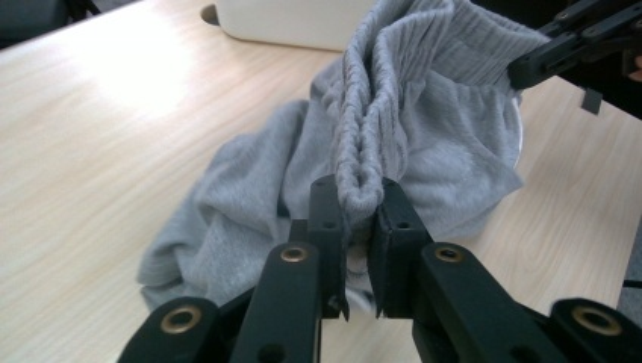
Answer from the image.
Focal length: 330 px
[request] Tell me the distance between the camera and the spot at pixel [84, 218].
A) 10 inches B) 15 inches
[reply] A)
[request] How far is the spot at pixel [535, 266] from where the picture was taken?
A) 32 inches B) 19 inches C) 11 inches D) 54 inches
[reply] C)
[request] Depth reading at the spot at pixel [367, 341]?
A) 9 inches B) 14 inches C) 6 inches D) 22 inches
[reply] A)
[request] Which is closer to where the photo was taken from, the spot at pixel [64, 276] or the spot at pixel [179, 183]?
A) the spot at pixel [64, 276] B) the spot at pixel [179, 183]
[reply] A)
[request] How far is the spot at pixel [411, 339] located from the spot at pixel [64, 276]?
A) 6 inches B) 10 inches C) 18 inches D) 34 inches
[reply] B)
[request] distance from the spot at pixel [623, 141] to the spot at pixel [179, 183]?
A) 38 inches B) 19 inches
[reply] B)
